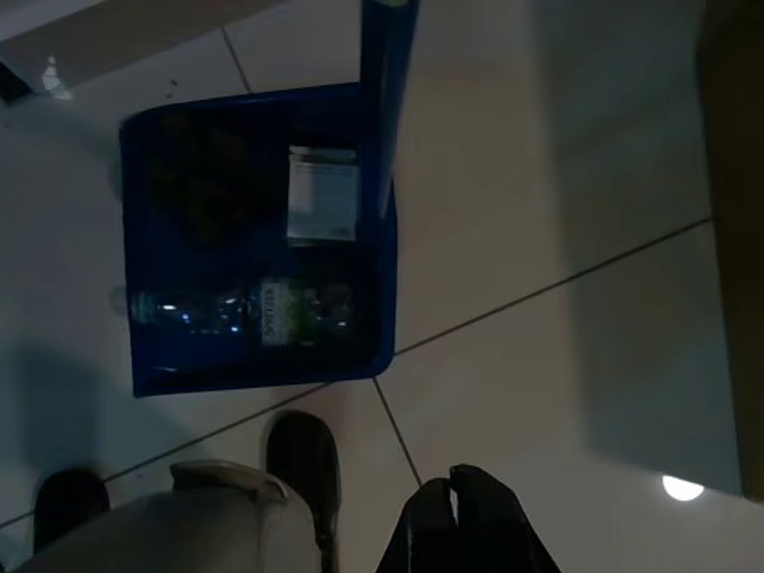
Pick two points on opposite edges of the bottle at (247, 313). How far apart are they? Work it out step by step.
Real size ≈ 20.3 cm
Edges: (131, 313), (353, 313)
Size in pixels = 353 - 131 = 222 px
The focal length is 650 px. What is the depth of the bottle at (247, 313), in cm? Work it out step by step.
Distance = focal length · real size / size in pixels = 650 · 20.3 / 222 = 59.4 cm
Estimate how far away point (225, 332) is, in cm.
60.3
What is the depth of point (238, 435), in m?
0.652
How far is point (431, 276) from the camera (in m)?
0.655
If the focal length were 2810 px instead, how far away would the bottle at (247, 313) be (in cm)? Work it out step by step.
Distance = focal length · real size / size in pixels = 2810 · 20.3 / 222 = 257.0 cm
